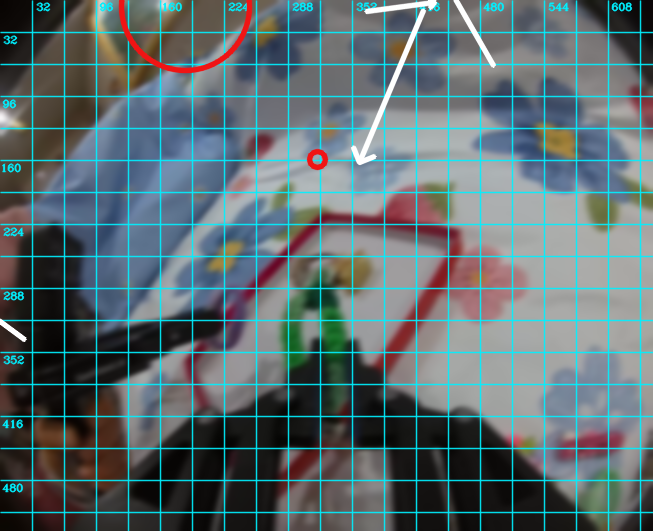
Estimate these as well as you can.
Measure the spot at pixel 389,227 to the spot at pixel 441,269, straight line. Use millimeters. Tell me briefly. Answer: roughly 99 millimeters
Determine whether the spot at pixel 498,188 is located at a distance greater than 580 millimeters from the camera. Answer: No.
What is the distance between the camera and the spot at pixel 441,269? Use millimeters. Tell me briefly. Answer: I'd say 199 millimeters.
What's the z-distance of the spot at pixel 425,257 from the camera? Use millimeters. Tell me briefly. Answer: Estimated at 243 millimeters.
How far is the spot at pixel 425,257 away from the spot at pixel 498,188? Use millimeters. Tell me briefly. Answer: Approximately 135 millimeters.
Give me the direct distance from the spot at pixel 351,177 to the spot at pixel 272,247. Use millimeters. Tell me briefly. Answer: 180 millimeters or so.
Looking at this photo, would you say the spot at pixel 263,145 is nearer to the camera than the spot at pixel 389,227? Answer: No.
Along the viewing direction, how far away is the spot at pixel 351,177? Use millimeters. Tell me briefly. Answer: Somewhere near 405 millimeters.
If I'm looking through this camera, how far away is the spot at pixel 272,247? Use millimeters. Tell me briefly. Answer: It's about 375 millimeters away.
